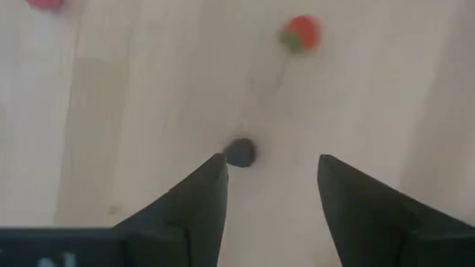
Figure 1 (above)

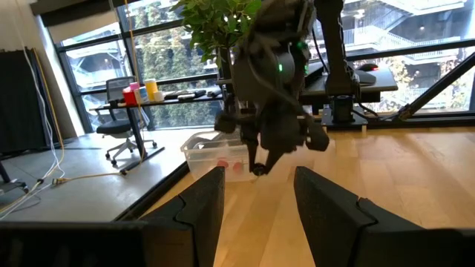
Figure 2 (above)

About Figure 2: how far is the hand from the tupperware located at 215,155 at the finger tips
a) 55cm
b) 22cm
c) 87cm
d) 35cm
d)
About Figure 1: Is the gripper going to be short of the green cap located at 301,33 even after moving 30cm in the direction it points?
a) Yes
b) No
b)
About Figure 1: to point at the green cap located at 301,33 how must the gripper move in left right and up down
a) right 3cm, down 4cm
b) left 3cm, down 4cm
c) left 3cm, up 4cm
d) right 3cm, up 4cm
d)
